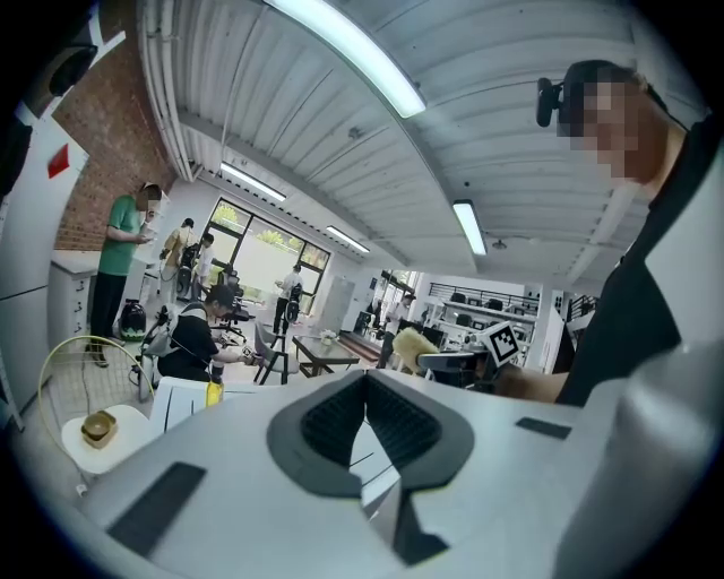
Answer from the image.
(1) Guess how far pixel (507, 312) is from the lens. (Unit: metres) Round it. Just the number.
Solution: 2.6
(2) Estimate the distance between the camera and pixel (248, 262). (Unit: metres) Round it. Just the number.
Solution: 3.6
(3) Is it the case that pixel (407, 283) lies farther from the camera than pixel (360, 200)? Reply YES or NO.
Solution: YES
